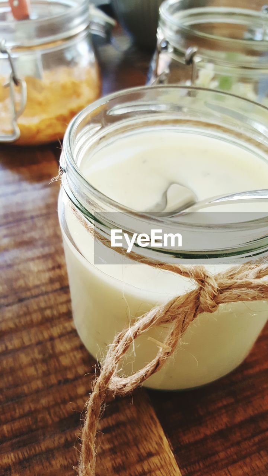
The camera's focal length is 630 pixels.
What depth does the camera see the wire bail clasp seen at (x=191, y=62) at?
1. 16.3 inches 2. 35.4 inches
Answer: 1. 16.3 inches
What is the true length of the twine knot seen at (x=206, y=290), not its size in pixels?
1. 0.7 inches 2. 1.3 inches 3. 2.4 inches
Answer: 1. 0.7 inches
